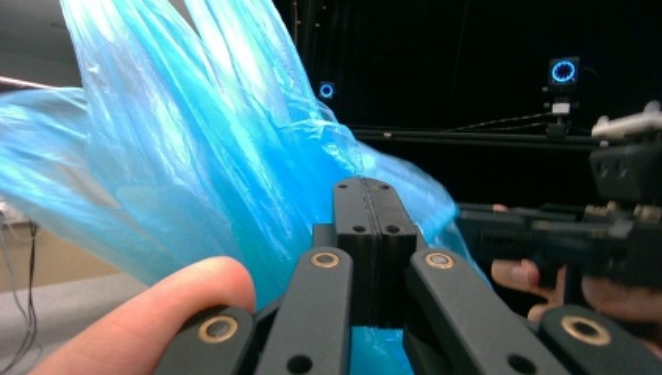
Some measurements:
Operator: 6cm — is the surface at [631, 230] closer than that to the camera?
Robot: Nope.
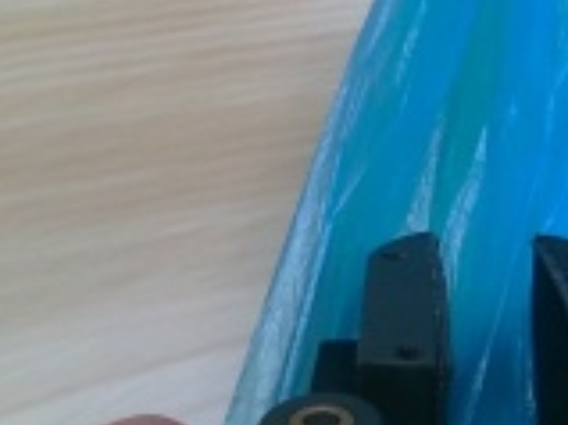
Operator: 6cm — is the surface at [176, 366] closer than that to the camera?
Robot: Nope.
